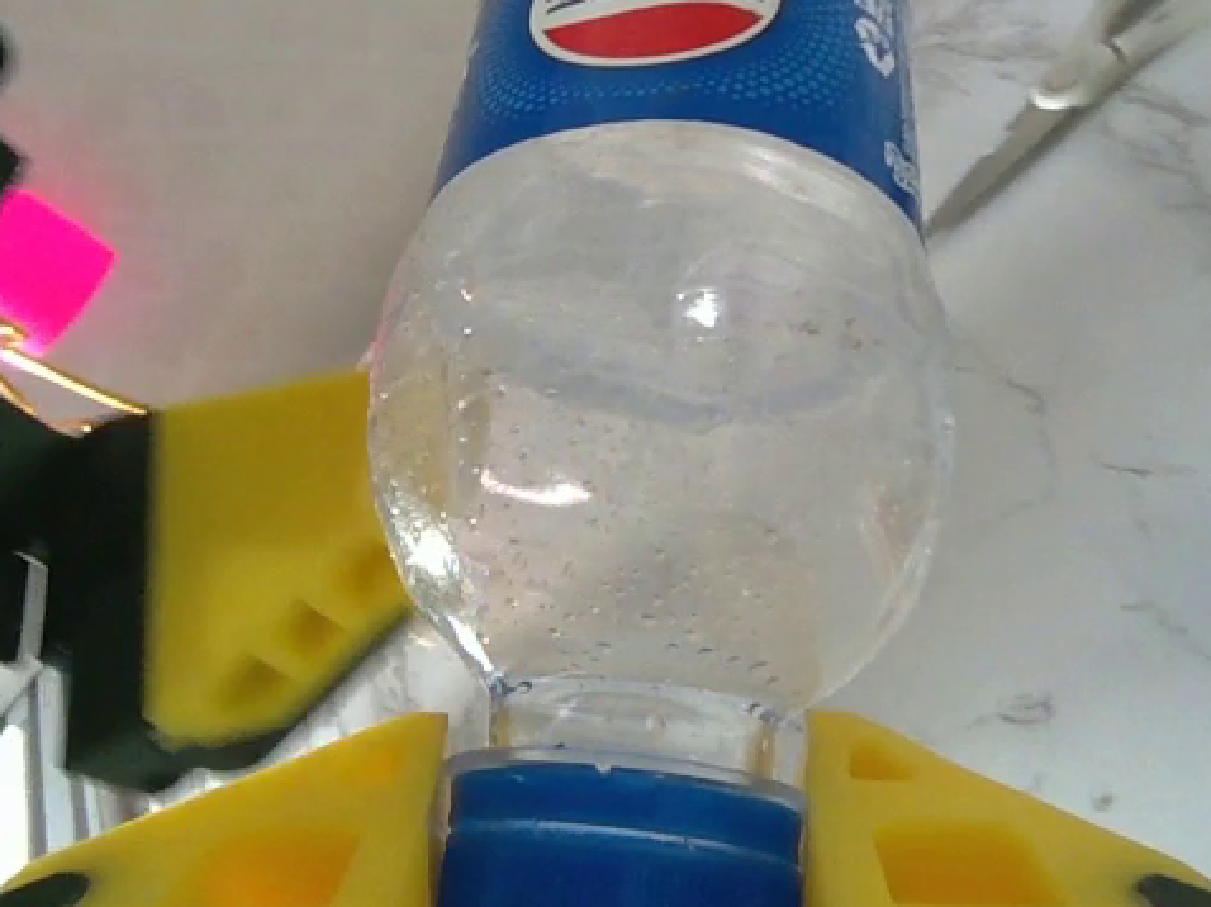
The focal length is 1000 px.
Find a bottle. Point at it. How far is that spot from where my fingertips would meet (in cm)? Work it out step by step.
Where the fingertips would meet: pixel (616, 775), depth ≈ 9.3 cm
Bottle: pixel (657, 414), depth ≈ 7.9 cm
Ahead = object depth - fingertip depth = 7.9 - 9.3 = -1.4 cm
Right of the fingertips ≈ 0.3 cm
Down from the fingertips ≈ -3.4 cm
Total distance = sqrt(ahead^2 + right^2 + down^2) = sqrt((-1.4)^2 + 0.3^2 + (-3.4)^2) = 3.7 cm
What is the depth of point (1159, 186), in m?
0.31
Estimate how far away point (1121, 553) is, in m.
0.26
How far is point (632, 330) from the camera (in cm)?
8.2
